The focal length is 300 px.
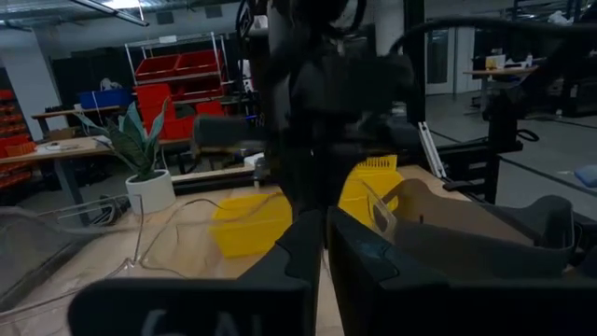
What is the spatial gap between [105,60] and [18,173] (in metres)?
1.88

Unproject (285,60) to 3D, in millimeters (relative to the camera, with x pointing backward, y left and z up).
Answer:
(-224, 11, 82)

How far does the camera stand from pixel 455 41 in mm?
4668

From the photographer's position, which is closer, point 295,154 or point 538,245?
point 295,154

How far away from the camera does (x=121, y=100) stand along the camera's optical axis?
368.9cm

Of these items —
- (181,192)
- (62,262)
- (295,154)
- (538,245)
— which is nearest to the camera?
(295,154)

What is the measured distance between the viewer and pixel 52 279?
1.482ft

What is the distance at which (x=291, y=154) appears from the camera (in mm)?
221

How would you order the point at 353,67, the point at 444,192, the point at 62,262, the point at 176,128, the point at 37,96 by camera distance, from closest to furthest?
the point at 353,67, the point at 62,262, the point at 444,192, the point at 176,128, the point at 37,96

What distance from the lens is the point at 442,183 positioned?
64.4cm

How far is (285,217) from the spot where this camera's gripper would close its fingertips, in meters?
0.41

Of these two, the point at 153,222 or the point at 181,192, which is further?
the point at 181,192

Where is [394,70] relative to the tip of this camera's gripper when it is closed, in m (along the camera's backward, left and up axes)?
(-0.076, -0.047, 0.081)

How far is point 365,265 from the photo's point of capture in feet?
0.22

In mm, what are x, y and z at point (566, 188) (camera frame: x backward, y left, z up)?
(-2508, -2231, -143)

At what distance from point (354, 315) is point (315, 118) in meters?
0.16

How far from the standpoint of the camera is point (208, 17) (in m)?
4.31

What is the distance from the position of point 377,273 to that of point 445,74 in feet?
17.84

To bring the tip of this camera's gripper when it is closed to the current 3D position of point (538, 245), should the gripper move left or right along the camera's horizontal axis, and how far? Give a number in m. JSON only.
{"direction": "right", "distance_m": 0.314}

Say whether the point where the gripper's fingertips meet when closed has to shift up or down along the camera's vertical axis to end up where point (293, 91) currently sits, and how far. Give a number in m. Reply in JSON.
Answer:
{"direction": "up", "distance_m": 0.075}

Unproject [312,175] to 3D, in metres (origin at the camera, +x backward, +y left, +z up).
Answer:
(-0.222, -0.008, -0.004)

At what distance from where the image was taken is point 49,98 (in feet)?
13.96

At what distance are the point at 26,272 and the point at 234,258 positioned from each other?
0.33 metres

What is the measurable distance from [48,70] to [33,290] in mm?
5203

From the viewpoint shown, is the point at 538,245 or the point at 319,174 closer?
the point at 319,174

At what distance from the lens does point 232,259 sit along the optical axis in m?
0.46

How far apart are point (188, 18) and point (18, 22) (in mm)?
2257
